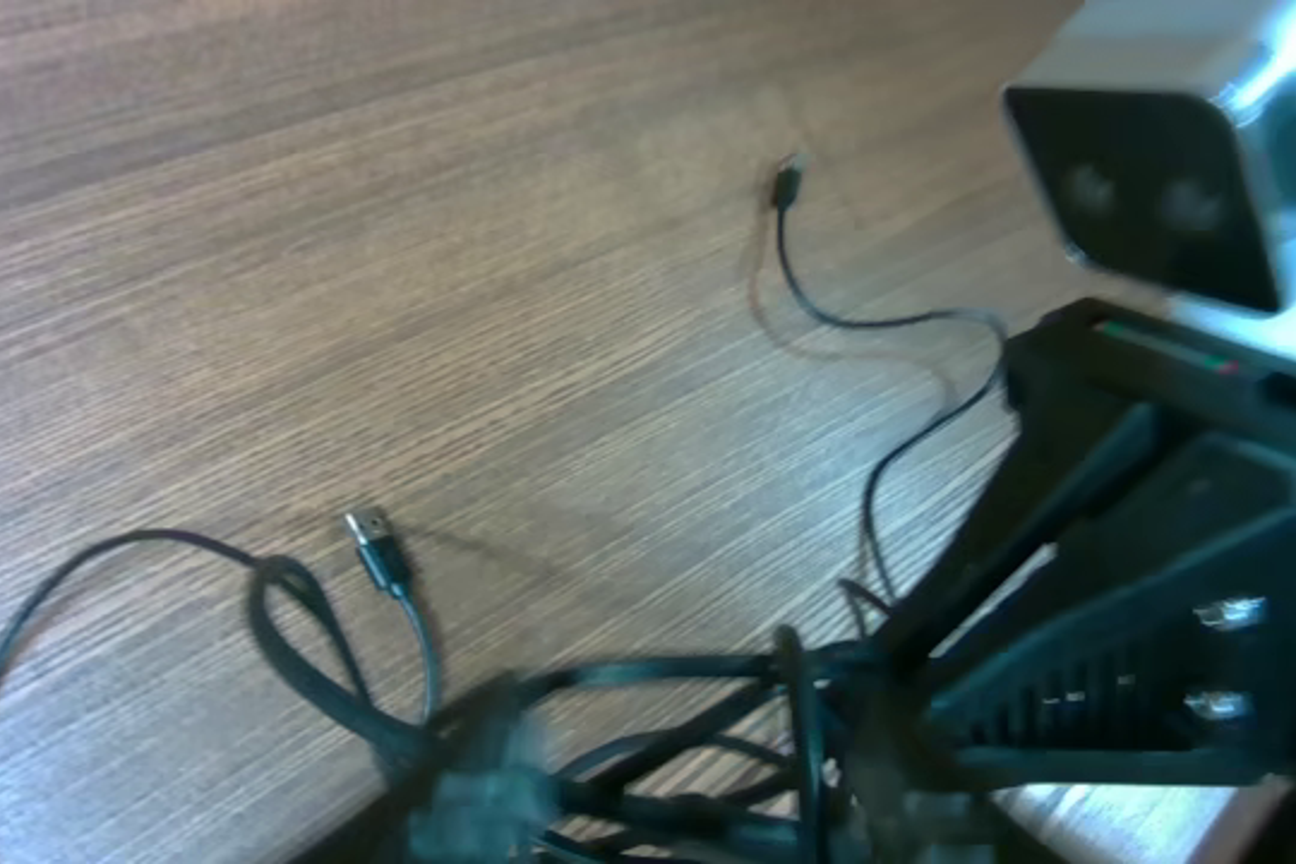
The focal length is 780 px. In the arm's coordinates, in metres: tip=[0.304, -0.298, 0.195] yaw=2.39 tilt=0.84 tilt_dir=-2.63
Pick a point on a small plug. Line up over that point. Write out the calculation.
Small plug: at (378, 548)
Spot straight below the gripper: (518, 704)
Gap right in the image ≈ -0.053 m
Gap up in the image ≈ 0.051 m
Image right, in the arm's axes = (cos(yaw), sin(yaw)) = (cos(2.39), sin(2.39)) = (-0.731, 0.683)
Image up, in the arm's axes = (-sin(yaw), cos(yaw)) = (-0.683, -0.731)
Move = gap right × image right + gap up × image up = -0.053 × (-0.731, 0.683) + 0.051 × (-0.683, -0.731) = (0.004, -0.073) m
New position = tip + move = (0.304, -0.298) + (0.004, -0.073) = (0.308, -0.371) m
Distance to move = √(0.004² + (-0.073)²) = 0.073 m
Already lined up (within 0.02 m)? 0.073 ≥ 0.02, so no
